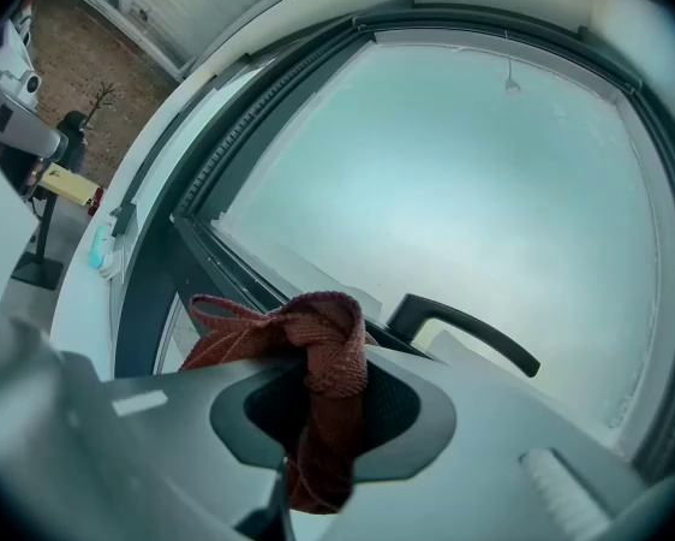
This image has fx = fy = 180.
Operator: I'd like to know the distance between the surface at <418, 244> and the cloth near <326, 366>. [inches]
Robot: 6.3 in.
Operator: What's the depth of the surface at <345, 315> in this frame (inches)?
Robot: 3.3 in.
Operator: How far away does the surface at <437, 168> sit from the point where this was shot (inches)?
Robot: 7.7 in.
